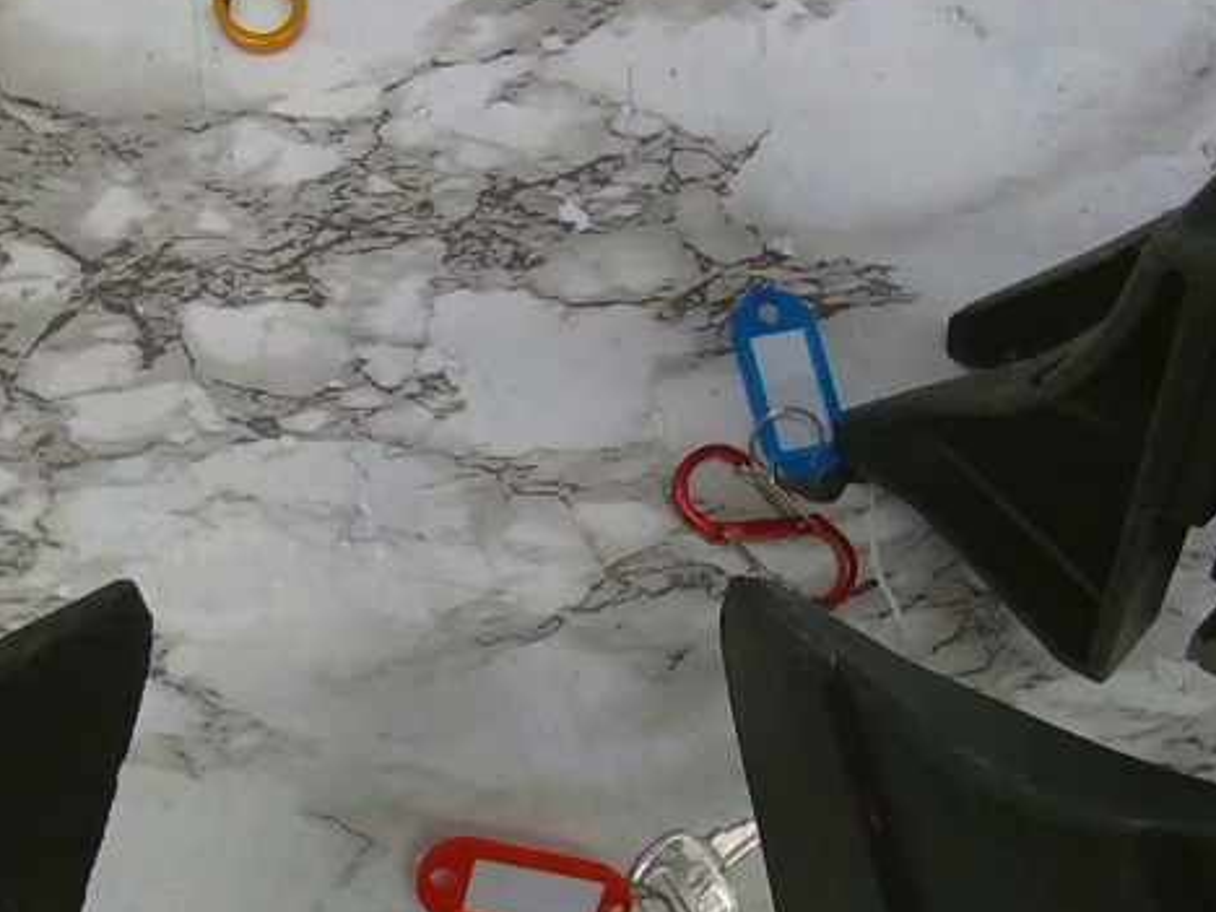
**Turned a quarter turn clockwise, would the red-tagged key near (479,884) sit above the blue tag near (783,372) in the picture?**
yes

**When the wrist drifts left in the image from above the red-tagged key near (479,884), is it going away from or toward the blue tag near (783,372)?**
away from

